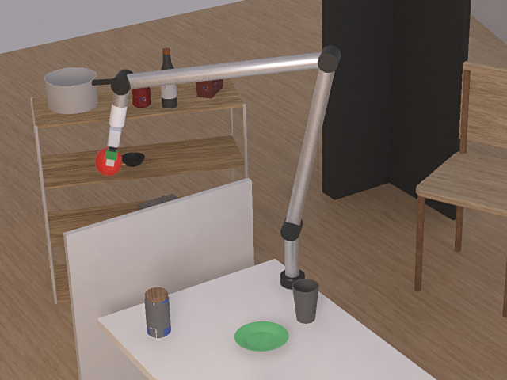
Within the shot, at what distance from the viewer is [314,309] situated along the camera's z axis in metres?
3.52

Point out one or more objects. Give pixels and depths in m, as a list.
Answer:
- plate [261, 336]: 3.471 m

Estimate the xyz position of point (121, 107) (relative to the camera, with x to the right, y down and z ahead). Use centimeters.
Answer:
(-37.7, -23.7, 356.5)

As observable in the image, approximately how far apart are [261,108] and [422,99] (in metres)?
1.44

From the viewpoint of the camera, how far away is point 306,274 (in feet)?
16.95

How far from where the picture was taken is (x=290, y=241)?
3.64m

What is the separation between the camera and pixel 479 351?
4.63 meters

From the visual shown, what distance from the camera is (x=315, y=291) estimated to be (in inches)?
137.12

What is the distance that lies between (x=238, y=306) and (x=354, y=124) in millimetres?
2185

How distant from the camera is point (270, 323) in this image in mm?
3505

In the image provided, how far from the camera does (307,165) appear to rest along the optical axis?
351.8 centimetres

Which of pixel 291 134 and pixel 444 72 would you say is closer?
pixel 444 72

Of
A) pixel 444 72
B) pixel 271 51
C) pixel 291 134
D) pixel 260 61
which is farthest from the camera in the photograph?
pixel 271 51

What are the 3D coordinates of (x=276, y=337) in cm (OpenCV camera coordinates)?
(6.5, 41.0, 346.1)

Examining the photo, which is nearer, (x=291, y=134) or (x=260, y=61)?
(x=260, y=61)

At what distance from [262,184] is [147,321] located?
251.8 centimetres

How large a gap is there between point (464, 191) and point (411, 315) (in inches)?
20.78

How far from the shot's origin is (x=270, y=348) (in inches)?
133.71
